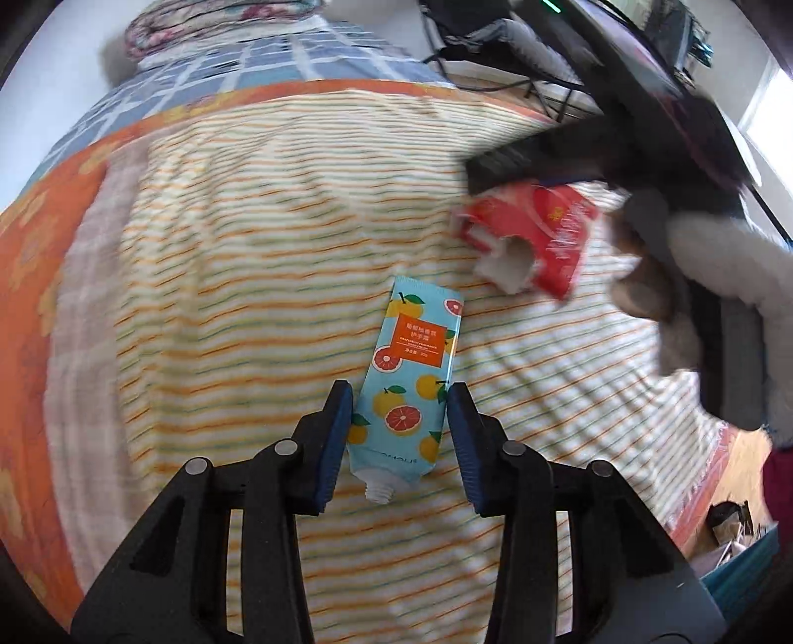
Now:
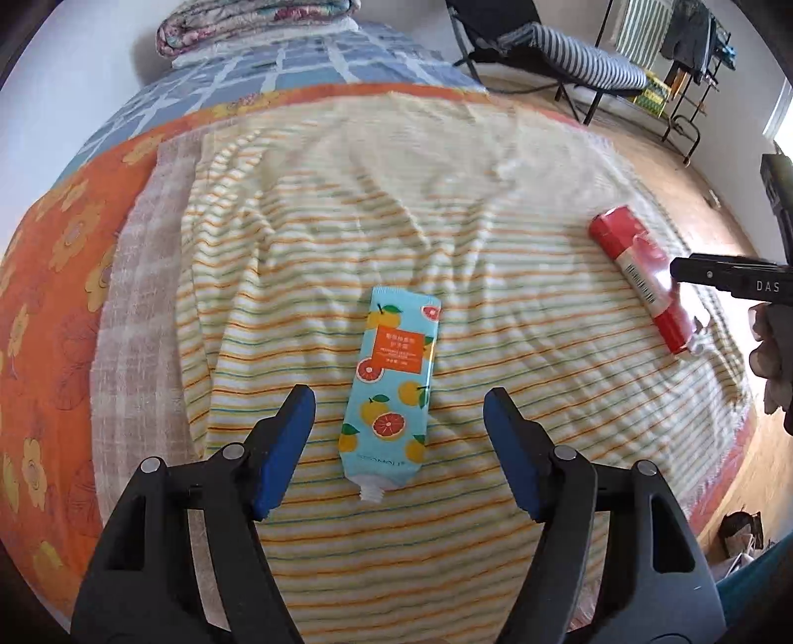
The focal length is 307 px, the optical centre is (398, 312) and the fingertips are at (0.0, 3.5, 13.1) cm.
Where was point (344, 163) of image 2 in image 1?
[292, 166]
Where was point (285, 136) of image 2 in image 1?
[233, 139]
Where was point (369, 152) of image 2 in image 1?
[321, 153]
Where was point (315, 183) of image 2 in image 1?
[260, 189]
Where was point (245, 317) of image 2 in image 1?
[181, 344]
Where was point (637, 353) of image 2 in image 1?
[618, 364]
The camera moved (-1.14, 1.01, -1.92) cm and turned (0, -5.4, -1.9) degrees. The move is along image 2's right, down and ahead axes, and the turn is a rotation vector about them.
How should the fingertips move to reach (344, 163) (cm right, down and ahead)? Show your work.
Match in image 1: (292, 166)
Lens distortion: too large to triangulate
Depth ≈ 21.7 cm
Right of the camera ≈ -4.2 cm
Down from the camera ≈ -11.7 cm
Offset = (right, down, depth) - fingertips = (-4.2, -11.7, 21.7) - (0.0, 3.5, 13.1) = (-4.2, -15.2, 8.6) cm
Would closing now pinch that exact spot? no
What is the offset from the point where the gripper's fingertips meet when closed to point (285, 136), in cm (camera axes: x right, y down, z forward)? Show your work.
Match in image 1: (233, 139)
Lens distortion: too large to triangulate
Depth ≈ 23.2 cm
Right of the camera ≈ -10.3 cm
Down from the camera ≈ -16.0 cm
Offset = (right, down, depth) - fingertips = (-10.3, -16.0, 23.2) - (0.0, 3.5, 13.1) = (-10.3, -19.5, 10.1) cm
Would closing now pinch that exact spot? no
